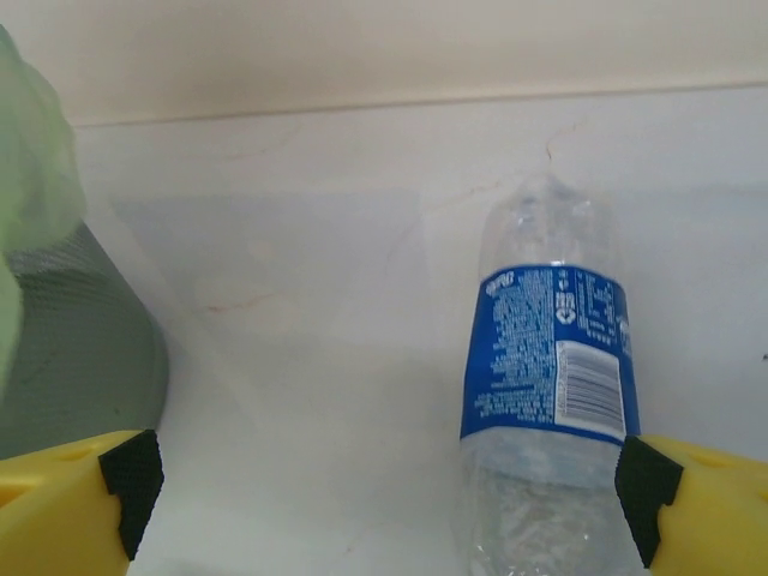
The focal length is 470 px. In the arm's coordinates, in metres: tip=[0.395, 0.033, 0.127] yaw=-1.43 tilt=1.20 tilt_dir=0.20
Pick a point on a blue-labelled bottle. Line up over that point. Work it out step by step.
Blue-labelled bottle: at (549, 361)
Going straight down, the gripper lands: below the picture
Offset right in the picture ≈ 0.051 m
Offset up in the picture ≈ 0.058 m
Picture right, in the arm's axes = (cos(yaw), sin(yaw)) = (cos(-1.43), sin(-1.43)) = (0.140, -0.990)
Picture up, in the arm's axes = (-sin(yaw), cos(yaw)) = (0.990, 0.140)
Move = offset right * picture right + offset up * picture up = 0.051 * (0.140, -0.990) + 0.058 * (0.990, 0.140) = (0.065, -0.042) m
Goal = tip + move = (0.395, 0.033) + (0.065, -0.042) = (0.460, -0.009) m
Length of the move = sqrt(0.065^2 + (-0.042)^2) = 0.077 m
Lined up to begin with (within 0.02 m)? 0.077 >= 0.02, so no
